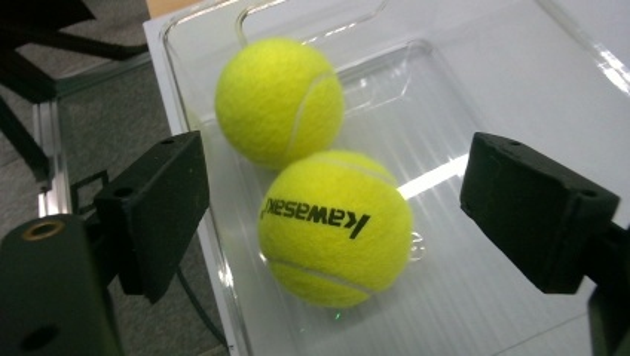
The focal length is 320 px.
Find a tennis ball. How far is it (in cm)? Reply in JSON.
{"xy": [335, 220], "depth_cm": 12.2}
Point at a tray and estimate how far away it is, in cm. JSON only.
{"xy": [455, 67], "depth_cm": 20.9}
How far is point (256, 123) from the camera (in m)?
0.143
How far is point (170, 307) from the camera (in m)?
0.784
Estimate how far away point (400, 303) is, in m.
0.161
